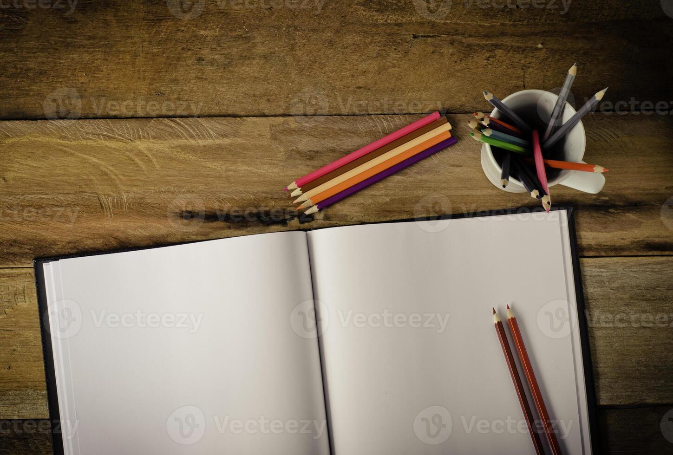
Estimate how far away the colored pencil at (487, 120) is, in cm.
47.9
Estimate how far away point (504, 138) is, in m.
0.479
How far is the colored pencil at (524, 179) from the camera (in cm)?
47.0
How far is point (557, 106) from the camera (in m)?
0.450
